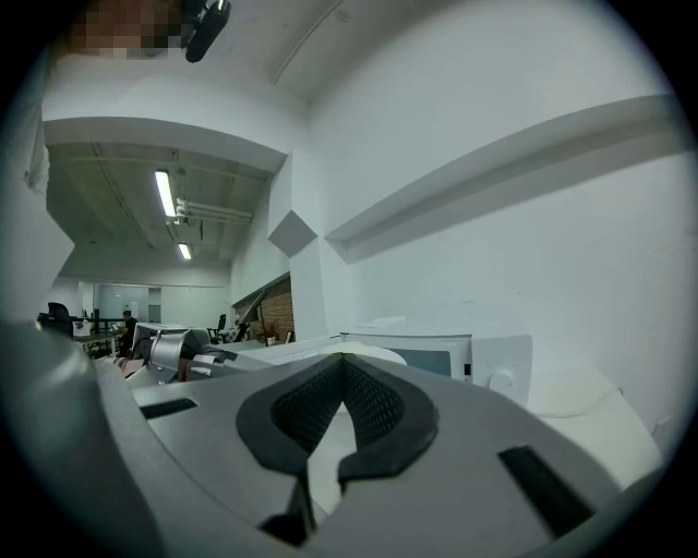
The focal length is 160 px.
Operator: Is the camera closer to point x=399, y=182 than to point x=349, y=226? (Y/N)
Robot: Y
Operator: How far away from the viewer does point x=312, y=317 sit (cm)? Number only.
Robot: 90.2
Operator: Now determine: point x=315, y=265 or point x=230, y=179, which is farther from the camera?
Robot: point x=230, y=179
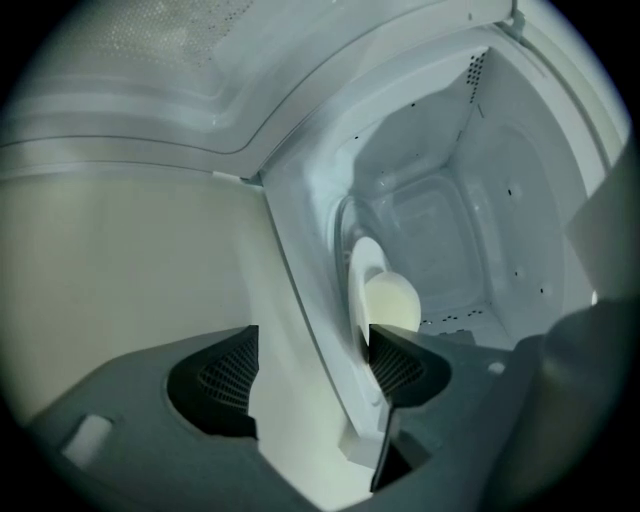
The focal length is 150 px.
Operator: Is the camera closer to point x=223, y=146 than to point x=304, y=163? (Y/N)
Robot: Y
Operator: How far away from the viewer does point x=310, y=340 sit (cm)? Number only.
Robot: 14.0
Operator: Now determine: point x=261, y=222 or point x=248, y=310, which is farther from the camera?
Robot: point x=261, y=222
